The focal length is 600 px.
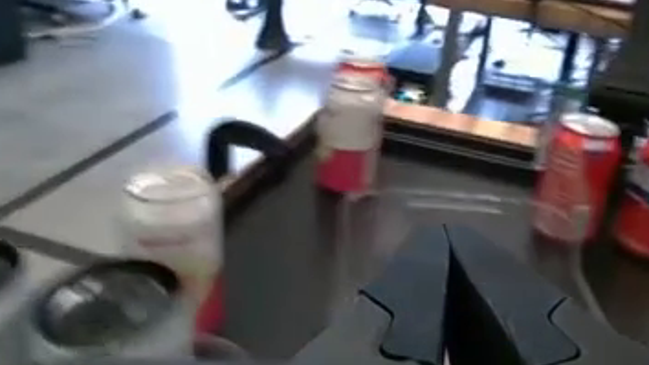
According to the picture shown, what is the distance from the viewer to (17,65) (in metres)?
3.660

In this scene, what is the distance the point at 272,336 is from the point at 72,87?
3.269 metres

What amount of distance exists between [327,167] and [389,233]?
0.350 ft

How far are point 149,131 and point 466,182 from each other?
8.014 feet

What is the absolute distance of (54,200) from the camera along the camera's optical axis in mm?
2340

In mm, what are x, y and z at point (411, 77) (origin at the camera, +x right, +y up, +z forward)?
(391, 466, 2608)

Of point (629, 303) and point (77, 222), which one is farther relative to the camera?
point (77, 222)

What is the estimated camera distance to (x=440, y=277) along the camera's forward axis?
0.080 m

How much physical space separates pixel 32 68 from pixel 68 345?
3811 mm

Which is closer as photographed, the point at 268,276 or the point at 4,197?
the point at 268,276

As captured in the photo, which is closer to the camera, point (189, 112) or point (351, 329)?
point (351, 329)

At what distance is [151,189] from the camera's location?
16.22 inches

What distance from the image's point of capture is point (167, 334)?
23.6cm

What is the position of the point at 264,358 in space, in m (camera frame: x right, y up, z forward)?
(-0.042, -0.126, 0.443)

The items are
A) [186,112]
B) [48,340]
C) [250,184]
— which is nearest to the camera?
[48,340]

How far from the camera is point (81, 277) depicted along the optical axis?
258mm

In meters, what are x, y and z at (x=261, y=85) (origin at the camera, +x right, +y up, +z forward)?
(-0.358, 0.566, 3.482)

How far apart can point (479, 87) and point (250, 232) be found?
264.2 centimetres

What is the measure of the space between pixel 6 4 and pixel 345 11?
6.614ft

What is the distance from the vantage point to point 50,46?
155.21 inches

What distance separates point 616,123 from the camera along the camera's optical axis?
63.1 cm

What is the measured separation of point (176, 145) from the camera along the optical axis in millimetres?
2794

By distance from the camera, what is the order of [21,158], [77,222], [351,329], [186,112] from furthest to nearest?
1. [186,112]
2. [21,158]
3. [77,222]
4. [351,329]
